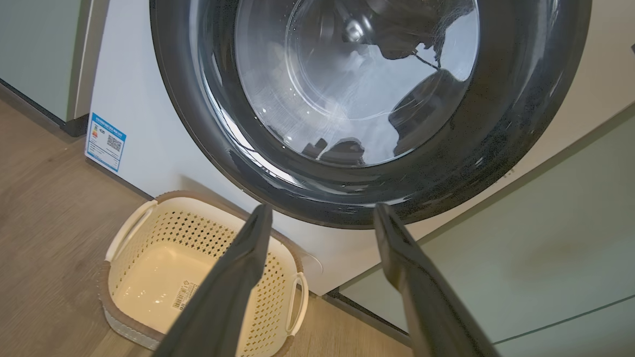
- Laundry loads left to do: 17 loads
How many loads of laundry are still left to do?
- 17 loads
- In this picture, how far from the camera is point x=603, y=206 in cm?
- 36.9 cm
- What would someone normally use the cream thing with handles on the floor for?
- Holding or carrying laundry
- Is point x=214, y=29 nearer to the point the photo was taken from than the basket at pixel x=140, y=221? Return a boolean.
- true
- Straight-line distance, the basket at pixel x=140, y=221 to the washing machine door at pixel x=520, y=117 in cm?
- 53.9 cm
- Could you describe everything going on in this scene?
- A white front-loading machine with a round, dark-rimmed glass door stands between pale green cabinet panels. A cream basket with holes in its sides sits on the wood-look floor in front of it, and a blue and white label is stuck near the machine's lower corner. Two dark gripper fingers reach in from the bottom of the view.
- Estimate, in the real 3D scene, the distance from point x=214, y=29 to point x=236, y=4. Answer in cm.
- 4.1 cm
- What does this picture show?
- It shows a gripper's view of a front-loading laundry machine with an empty-looking cream basket on the floor in front of it.
